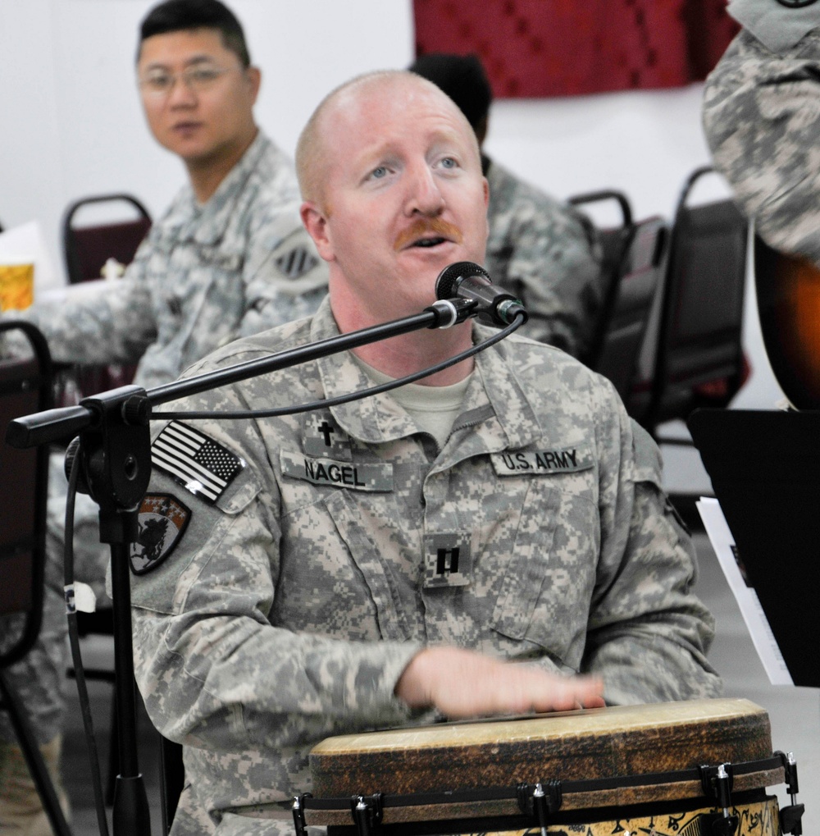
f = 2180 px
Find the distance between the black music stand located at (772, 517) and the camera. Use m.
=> around 2.35 metres
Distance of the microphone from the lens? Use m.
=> around 2.26 metres
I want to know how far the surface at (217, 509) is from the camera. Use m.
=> around 2.38 metres
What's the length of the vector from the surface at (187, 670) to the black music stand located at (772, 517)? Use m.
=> around 0.65 metres
